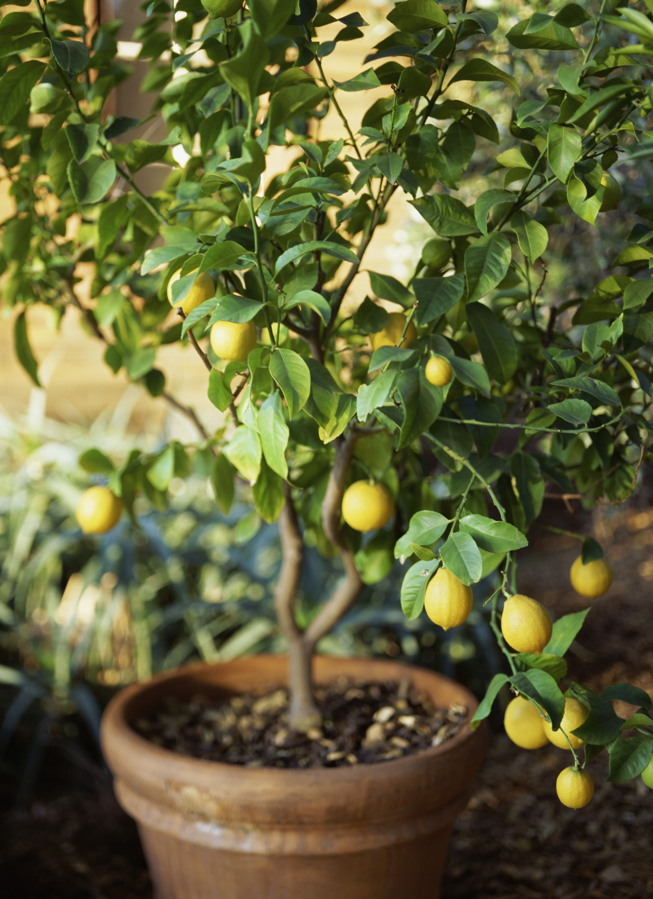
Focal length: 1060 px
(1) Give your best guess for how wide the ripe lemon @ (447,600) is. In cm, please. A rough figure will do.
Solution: Somewhere near 5 centimeters.
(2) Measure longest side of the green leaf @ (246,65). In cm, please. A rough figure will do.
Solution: Estimated 8 centimeters.
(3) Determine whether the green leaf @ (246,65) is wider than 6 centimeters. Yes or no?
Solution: No.
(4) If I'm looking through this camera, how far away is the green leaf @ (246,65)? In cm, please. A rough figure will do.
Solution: About 98 centimeters.
